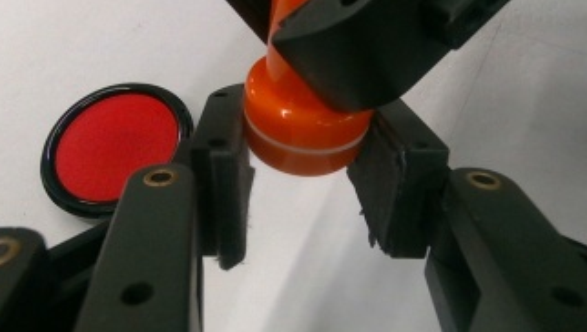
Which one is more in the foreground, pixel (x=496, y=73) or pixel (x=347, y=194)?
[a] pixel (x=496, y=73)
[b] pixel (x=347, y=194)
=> [b]
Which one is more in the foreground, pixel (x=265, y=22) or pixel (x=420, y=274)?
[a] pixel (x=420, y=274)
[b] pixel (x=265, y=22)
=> [b]
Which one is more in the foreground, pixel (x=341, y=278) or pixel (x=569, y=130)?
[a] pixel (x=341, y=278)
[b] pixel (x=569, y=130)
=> [a]
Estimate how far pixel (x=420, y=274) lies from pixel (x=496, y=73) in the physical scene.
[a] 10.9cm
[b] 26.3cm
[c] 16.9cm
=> [a]
